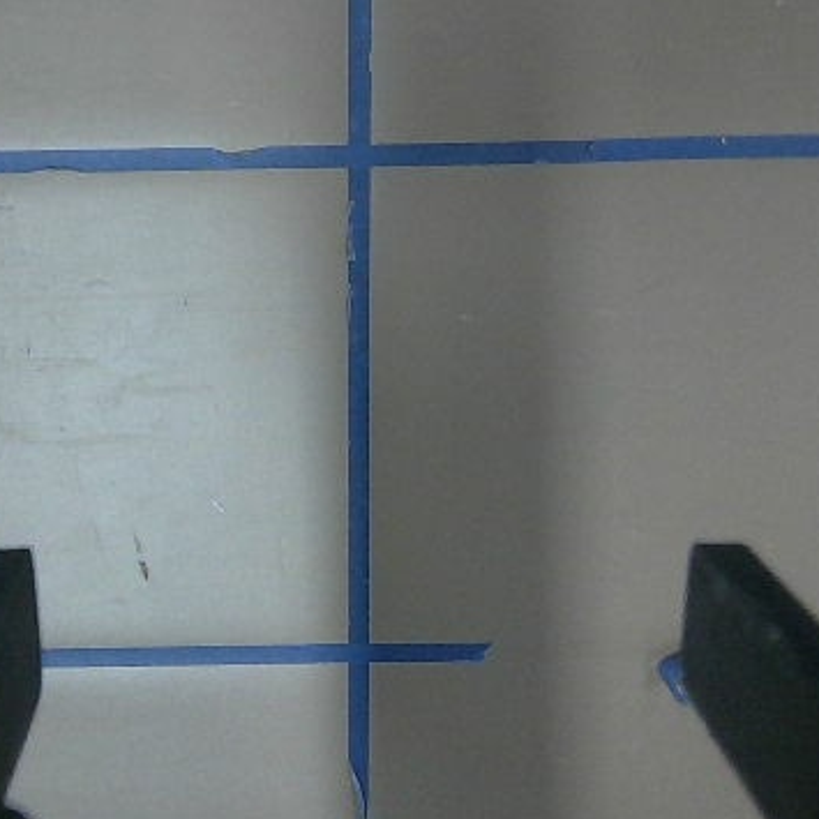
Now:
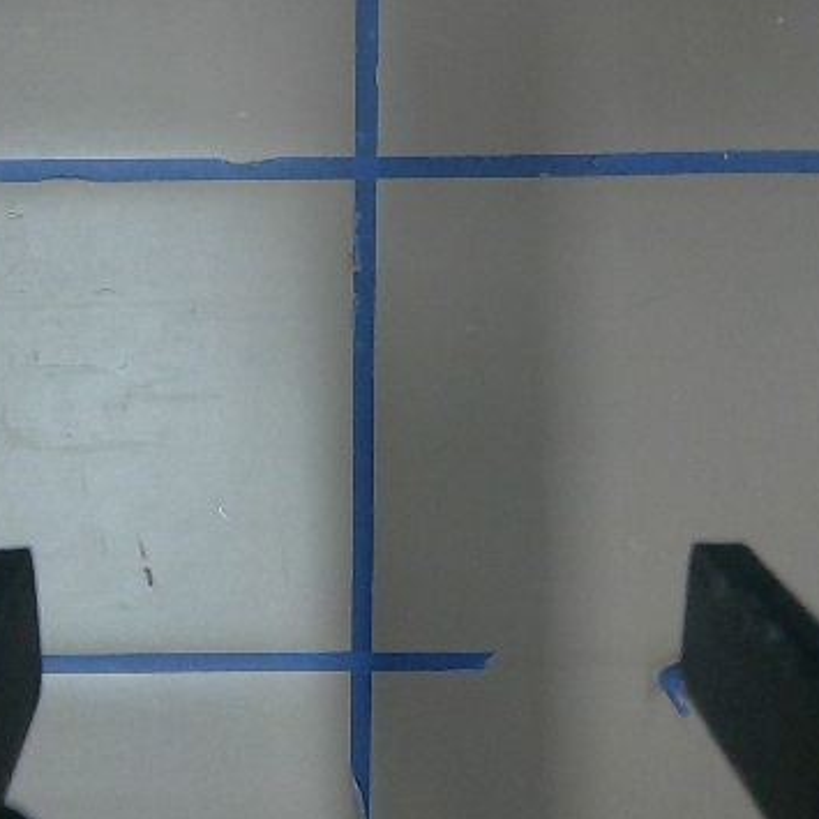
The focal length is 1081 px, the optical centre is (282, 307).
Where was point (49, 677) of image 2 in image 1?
[46, 673]
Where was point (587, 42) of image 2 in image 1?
[582, 27]
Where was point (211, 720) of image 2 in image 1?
[208, 714]
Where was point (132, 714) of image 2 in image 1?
[129, 707]
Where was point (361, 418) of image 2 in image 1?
[356, 409]
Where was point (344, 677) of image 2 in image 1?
[342, 669]
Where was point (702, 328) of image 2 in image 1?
[700, 315]
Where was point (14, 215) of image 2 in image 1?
[4, 207]
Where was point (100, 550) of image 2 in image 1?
[95, 544]
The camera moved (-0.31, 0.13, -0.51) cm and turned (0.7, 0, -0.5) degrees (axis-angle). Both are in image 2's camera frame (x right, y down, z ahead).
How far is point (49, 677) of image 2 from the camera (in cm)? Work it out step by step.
Same point in image 1: (46, 673)
Lens distortion: small
Without the rotation = (46, 673) rotated by (-0.7, 0, 0.5) degrees = (42, 686)
Shift in y = 686 - 677 = 9 px, too small to triangulate
Depth by eye ≈ 52.3 cm
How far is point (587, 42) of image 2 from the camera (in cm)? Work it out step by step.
Same point in image 1: (582, 27)
Lens distortion: small
Without the rotation = (582, 27) rotated by (-0.7, 0, 0.5) degrees = (583, 44)
Shift in x = 583 - 587 = -4 px, too small to triangulate
Depth by eye ≈ 46.7 cm
